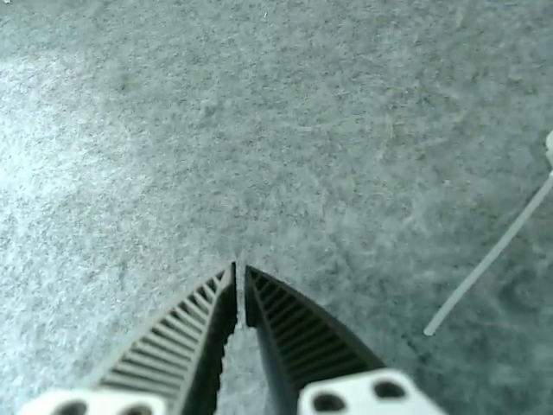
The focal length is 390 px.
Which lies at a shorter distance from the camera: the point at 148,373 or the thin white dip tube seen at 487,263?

the point at 148,373

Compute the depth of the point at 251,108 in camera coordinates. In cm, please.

23.4 centimeters

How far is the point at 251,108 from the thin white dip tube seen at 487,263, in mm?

150 millimeters

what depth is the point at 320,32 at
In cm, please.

24.9 centimeters

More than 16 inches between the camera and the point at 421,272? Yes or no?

no

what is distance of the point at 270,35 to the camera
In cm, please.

26.0 centimeters

